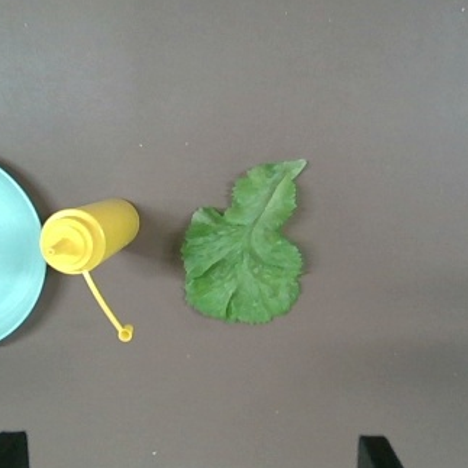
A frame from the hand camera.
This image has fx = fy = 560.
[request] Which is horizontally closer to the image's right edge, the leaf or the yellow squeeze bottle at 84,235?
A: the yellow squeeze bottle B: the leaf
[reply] B
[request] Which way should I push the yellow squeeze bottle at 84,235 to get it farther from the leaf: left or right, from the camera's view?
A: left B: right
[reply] A
